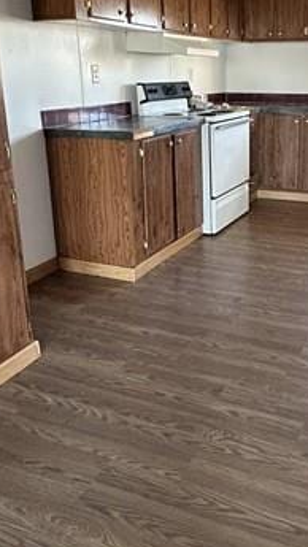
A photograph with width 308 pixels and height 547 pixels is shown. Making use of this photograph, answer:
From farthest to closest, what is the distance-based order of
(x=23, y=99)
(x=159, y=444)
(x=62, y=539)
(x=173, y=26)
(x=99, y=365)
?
(x=173, y=26), (x=23, y=99), (x=99, y=365), (x=159, y=444), (x=62, y=539)

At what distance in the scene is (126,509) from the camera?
175cm

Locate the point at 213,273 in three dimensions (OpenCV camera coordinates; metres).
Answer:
(0.41, -0.01, 3.51)

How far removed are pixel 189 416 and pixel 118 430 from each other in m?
0.28

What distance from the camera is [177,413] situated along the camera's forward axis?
2165mm

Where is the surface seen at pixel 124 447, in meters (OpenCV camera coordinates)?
(-0.09, 0.61, 2.01)

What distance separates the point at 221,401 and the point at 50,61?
2388mm

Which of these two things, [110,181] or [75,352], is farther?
[110,181]

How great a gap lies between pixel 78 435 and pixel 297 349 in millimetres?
1082

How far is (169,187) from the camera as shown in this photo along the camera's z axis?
145 inches

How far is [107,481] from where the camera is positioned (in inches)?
73.6

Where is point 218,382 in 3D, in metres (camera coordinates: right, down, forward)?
(0.29, 0.46, 2.33)

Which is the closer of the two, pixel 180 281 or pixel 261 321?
pixel 261 321

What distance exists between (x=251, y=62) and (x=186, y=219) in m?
2.60

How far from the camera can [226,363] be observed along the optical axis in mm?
2474

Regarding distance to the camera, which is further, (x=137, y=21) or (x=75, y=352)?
(x=137, y=21)

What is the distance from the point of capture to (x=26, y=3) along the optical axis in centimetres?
312

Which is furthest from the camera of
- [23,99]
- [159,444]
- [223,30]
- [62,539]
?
[223,30]

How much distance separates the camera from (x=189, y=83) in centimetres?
492

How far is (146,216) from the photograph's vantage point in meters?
3.46

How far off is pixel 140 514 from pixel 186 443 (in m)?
0.34

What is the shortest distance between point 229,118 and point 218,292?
169 cm

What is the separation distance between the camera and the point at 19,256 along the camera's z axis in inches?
96.6
